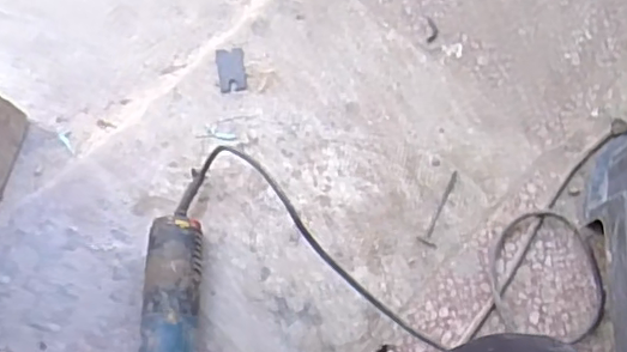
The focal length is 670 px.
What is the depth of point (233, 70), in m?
0.80
